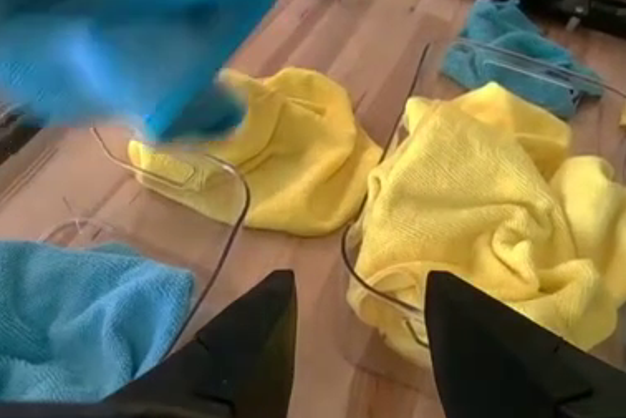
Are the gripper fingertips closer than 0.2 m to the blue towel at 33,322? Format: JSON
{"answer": false}
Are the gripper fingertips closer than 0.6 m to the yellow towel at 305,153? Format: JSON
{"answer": true}
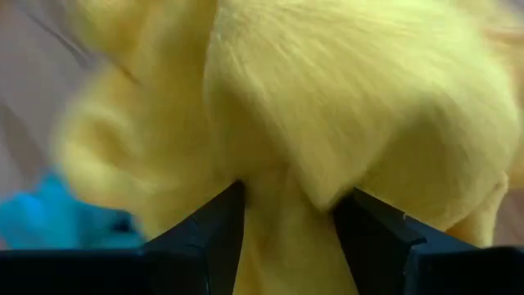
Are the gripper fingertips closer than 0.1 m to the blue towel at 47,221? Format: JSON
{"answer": false}
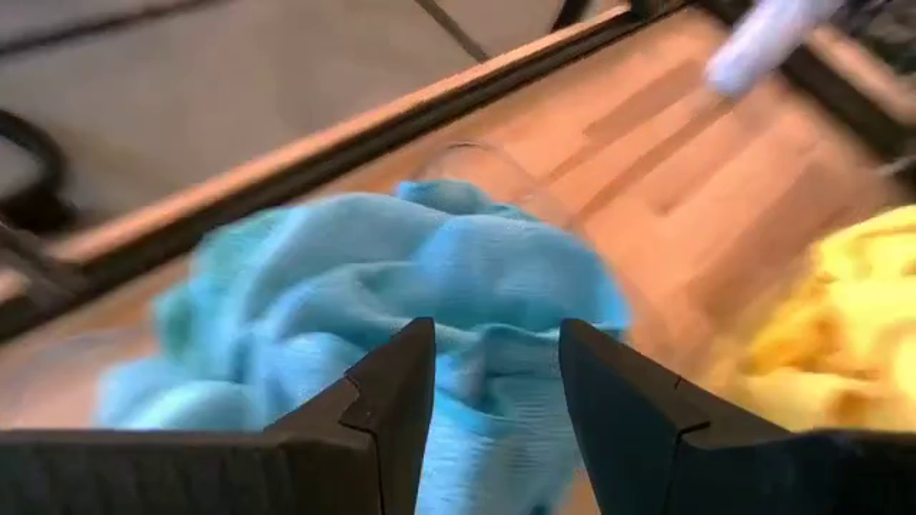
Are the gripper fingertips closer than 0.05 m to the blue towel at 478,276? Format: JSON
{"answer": false}
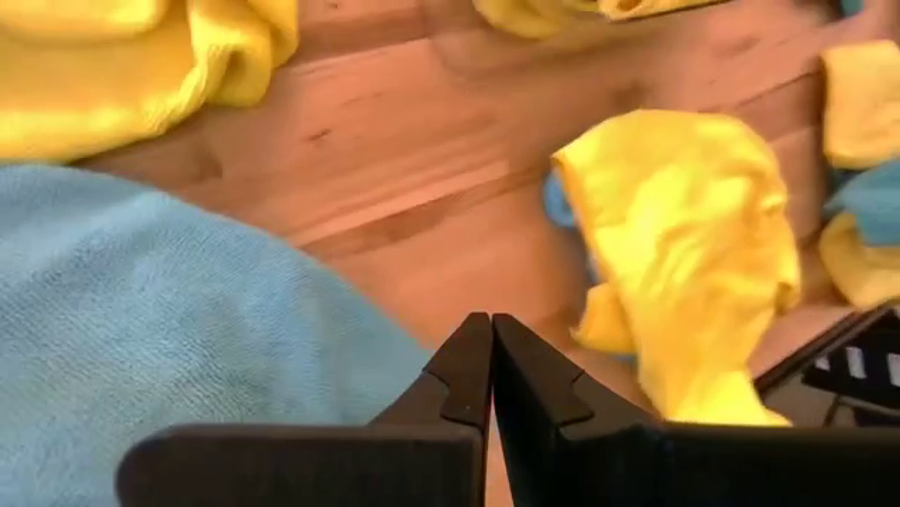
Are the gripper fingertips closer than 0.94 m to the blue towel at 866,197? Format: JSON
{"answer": true}
